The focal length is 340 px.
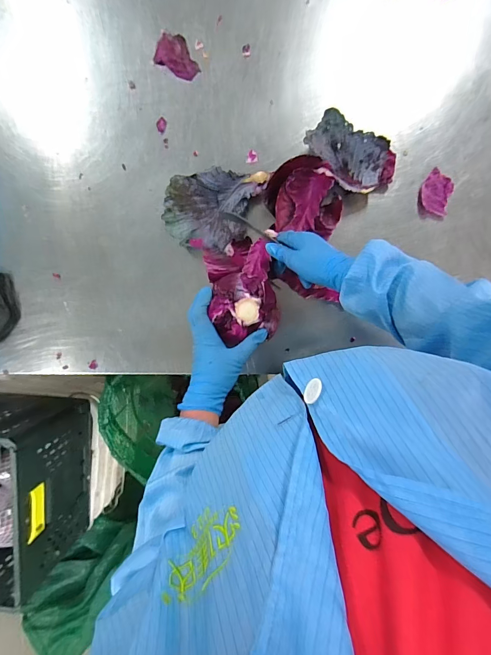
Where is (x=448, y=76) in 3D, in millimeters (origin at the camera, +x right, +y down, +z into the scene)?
(340, -419, 576)

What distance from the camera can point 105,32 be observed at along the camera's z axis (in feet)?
2.05

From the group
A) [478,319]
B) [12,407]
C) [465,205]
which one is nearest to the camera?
[478,319]

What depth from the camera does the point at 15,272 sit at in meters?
0.68

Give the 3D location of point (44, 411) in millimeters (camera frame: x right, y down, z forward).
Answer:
(-538, 224, 924)

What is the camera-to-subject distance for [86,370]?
2.187ft

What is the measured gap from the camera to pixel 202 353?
0.49 meters

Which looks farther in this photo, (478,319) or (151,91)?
(151,91)

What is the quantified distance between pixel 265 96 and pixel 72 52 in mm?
375

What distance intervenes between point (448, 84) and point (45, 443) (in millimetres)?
1104

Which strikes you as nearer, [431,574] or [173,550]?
[431,574]

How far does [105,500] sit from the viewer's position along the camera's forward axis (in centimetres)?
119.9

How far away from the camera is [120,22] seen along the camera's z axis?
622mm

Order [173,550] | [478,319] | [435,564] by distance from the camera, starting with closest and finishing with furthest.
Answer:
[435,564] → [173,550] → [478,319]

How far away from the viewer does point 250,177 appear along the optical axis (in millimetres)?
586

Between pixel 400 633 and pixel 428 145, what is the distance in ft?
2.18

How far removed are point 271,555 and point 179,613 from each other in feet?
0.24

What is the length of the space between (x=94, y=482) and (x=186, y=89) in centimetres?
107.9

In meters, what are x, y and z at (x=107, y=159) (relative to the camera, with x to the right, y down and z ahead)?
(-0.256, -0.312, 0.640)

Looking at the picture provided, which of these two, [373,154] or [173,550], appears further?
[373,154]

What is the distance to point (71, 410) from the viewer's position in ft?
3.14

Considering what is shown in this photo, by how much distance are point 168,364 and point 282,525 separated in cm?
47.5

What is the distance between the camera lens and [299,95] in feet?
1.97
